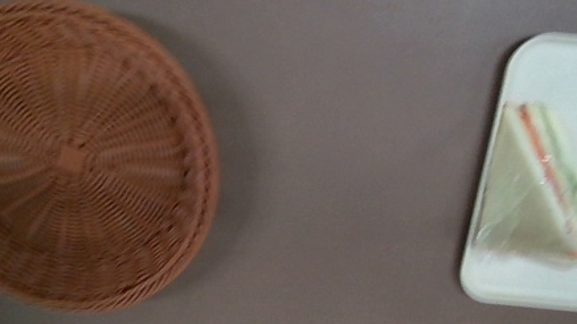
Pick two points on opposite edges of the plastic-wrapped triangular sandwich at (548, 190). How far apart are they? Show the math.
Actual size ≈ 13.0 cm
Endpoints: (536, 257), (560, 130)
Apparent size = √((560 − 536)² + (257 − 130)²) = 129 px
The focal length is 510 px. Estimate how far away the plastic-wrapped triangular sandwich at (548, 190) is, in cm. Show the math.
Distance from the camera = focal length × actual size ÷ apparent size = 510 × 13.0 ÷ 129 = 51.4 cm
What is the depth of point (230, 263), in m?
0.540
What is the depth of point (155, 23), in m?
0.470
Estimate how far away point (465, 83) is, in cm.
47.2
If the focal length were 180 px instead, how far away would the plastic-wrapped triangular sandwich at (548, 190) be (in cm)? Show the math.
Distance from the camera = focal length × actual size ÷ apparent size = 180 × 13.0 ÷ 129 = 18.1 cm
